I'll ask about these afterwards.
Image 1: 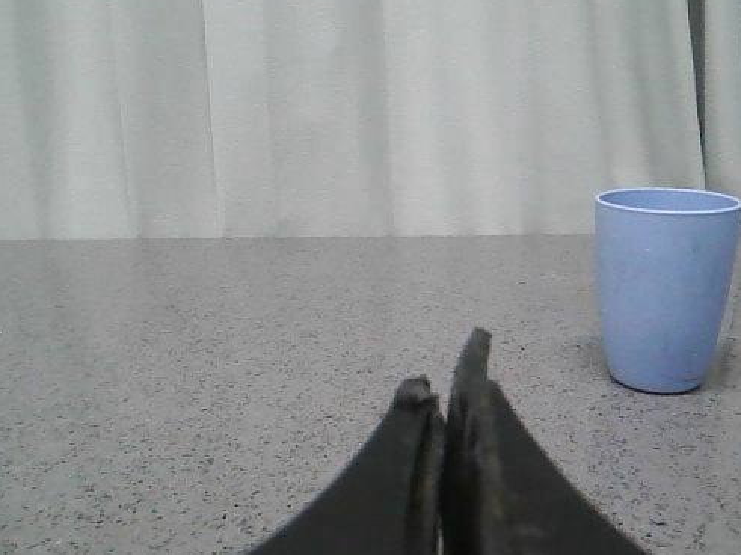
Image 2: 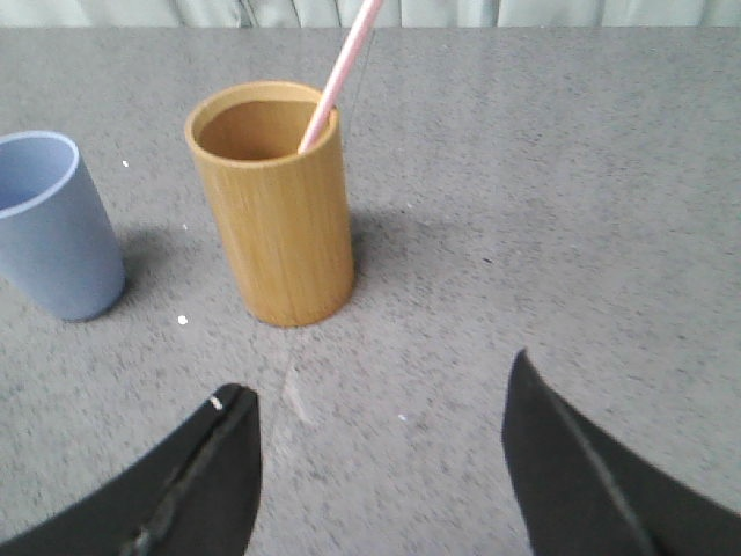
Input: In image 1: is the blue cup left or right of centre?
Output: Right
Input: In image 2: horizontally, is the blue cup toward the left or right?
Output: Left
